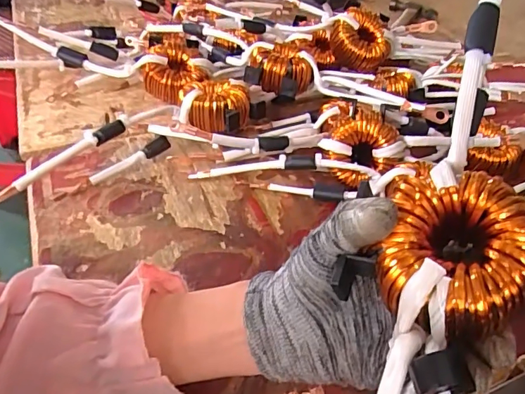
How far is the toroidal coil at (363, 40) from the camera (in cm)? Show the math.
Edge pixels: (359, 7), (360, 72)
Real size ≈ 8.3 cm
Apparent size = √((360 - 359)² + (72 - 7)²) = 65 px
Focal length ≈ 460 px
Distance from the camera = focal length × real size / apparent size = 460 × 8.3 / 65 = 58.7 cm
